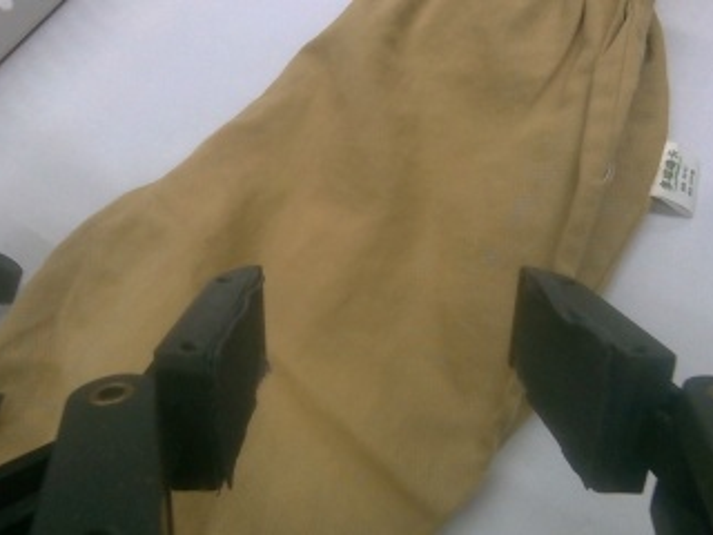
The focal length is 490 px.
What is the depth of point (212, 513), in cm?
15.4
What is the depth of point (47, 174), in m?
0.245
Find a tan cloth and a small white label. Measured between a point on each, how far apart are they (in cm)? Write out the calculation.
Tan cloth: pixel (431, 190), depth ≈ 18.9 cm
Small white label: pixel (678, 177), depth ≈ 18.5 cm
Offset in the image plane ≈ 9.5 cm
Depth offset = 18.9 - 18.5 = 0.4 cm
Distance = sqrt(offset in the image plane^2 + depth offset^2) = sqrt(9.5^2 + 0.4^2) = 9.5 cm
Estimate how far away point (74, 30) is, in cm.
29.4
